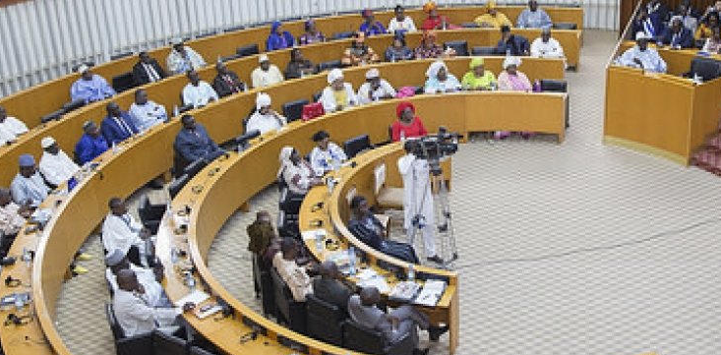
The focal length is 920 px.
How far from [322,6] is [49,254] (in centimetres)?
1094

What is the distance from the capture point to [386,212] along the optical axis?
12124 mm

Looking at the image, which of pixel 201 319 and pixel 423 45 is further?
pixel 423 45

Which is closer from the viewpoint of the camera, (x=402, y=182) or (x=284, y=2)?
(x=402, y=182)

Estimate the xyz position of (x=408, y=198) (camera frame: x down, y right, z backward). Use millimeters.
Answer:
(242, 572, -10773)

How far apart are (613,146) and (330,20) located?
6.81 m

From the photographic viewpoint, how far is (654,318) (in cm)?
947

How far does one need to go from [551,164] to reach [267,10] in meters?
8.36

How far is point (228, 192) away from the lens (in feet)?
39.1

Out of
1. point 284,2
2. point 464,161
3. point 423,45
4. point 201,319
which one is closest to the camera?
point 201,319

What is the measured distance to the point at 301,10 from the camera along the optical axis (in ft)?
64.5

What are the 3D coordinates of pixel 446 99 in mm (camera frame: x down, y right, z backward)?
(-1189, 1313, -13948)

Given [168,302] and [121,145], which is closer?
[168,302]

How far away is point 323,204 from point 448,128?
3.82 metres

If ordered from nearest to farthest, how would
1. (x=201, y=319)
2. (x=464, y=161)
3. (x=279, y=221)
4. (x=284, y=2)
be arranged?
(x=201, y=319) < (x=279, y=221) < (x=464, y=161) < (x=284, y=2)

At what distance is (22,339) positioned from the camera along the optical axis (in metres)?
8.54

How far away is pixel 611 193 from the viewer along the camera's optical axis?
12323 mm

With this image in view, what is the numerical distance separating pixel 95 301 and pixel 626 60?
337 inches

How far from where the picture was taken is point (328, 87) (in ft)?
48.1

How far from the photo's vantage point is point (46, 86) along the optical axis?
1493 centimetres

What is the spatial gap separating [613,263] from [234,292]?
4.41m

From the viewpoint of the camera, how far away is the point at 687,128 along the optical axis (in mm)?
12650

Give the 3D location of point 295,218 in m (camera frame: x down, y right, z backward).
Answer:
(0.49, -0.77, -11.10)
